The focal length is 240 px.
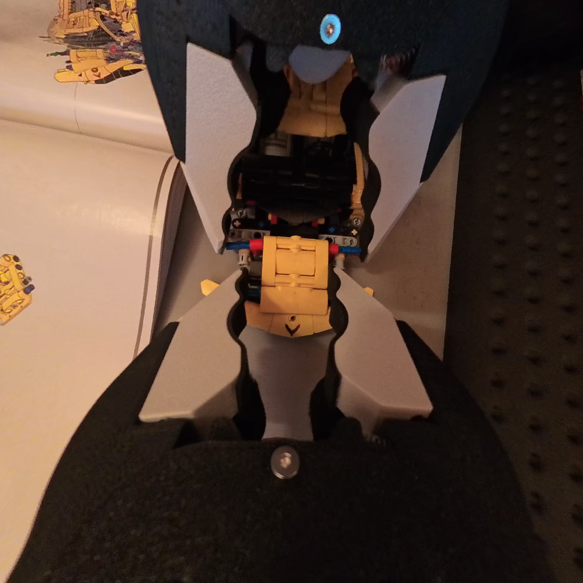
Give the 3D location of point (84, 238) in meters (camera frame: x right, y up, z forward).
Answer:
(-0.130, 0.033, 0.154)

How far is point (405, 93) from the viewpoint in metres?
0.085

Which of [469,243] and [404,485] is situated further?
[469,243]

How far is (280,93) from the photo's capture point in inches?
4.32

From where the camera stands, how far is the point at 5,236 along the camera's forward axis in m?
0.150

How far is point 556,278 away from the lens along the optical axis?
0.183 m

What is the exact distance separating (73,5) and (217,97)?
0.926ft

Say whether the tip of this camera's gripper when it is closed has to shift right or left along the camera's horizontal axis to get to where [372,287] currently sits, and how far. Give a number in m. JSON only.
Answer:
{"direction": "right", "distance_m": 0.064}

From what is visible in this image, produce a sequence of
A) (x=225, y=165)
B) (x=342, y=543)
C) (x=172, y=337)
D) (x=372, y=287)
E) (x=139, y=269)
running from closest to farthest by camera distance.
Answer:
(x=342, y=543), (x=172, y=337), (x=225, y=165), (x=139, y=269), (x=372, y=287)

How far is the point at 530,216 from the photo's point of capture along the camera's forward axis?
196mm

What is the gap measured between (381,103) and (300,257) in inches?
3.18

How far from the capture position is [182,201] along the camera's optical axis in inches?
7.46

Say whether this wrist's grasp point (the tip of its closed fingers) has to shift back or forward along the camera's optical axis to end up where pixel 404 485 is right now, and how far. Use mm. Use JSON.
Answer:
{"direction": "back", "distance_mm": 106}

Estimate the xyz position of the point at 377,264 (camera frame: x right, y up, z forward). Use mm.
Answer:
(69, 22, 197)

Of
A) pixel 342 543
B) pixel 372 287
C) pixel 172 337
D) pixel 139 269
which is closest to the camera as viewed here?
pixel 342 543

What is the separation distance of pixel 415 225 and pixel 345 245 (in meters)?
0.090

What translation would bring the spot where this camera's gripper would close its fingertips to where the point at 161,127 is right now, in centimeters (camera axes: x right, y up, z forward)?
(-9.2, 10.1, 2.0)

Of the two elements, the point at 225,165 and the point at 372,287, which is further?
the point at 372,287

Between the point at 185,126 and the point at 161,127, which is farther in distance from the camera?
the point at 161,127

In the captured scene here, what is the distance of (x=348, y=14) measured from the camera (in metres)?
0.067

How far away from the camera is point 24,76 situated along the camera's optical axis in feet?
0.537

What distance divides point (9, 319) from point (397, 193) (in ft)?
0.770

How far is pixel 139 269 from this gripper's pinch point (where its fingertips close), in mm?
97

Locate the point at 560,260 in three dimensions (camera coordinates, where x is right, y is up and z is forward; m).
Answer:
(0.205, 0.023, 0.186)

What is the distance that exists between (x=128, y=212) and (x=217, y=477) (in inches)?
6.45

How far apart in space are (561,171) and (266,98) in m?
0.259

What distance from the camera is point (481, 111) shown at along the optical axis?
0.229 metres
